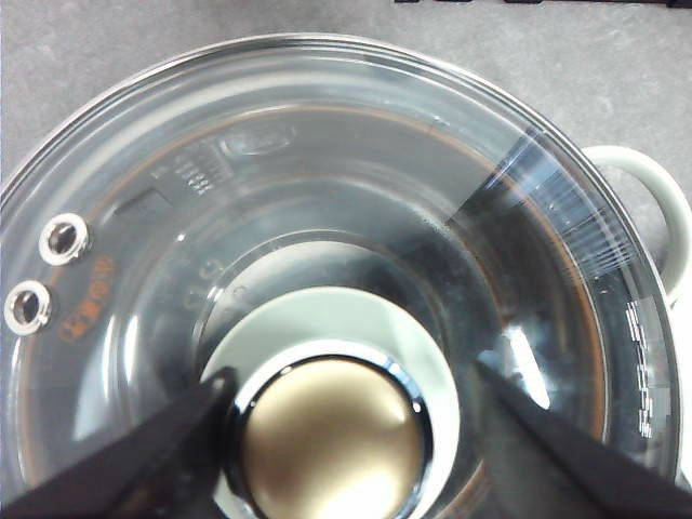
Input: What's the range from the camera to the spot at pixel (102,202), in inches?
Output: I'd estimate 6.5 inches.
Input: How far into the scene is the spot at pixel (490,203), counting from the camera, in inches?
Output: Depth: 7.8 inches.
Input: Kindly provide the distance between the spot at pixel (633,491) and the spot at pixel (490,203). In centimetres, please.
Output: Roughly 13.7 centimetres.
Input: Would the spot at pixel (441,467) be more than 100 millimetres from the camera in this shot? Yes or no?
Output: Yes.
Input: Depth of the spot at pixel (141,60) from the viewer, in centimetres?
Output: It's 30.3 centimetres away.
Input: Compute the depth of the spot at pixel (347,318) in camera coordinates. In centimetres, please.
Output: The camera is 12.2 centimetres from the spot at pixel (347,318).
